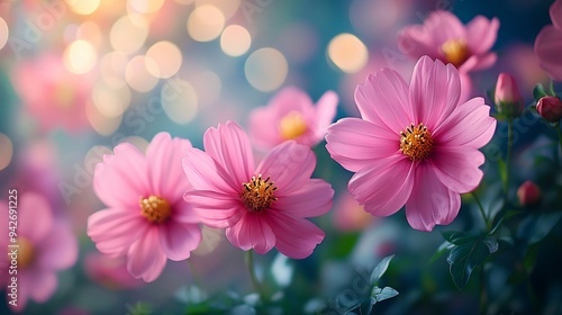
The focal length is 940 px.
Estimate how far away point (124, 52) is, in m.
0.537
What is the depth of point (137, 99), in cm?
53.8
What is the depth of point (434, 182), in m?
0.400
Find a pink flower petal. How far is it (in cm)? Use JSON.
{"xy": [360, 143], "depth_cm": 40.4}
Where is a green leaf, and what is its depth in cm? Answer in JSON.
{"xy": [469, 258], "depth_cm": 39.8}
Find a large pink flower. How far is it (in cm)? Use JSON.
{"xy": [414, 144], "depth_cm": 40.2}
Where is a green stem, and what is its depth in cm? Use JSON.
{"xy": [253, 272], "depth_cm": 43.7}
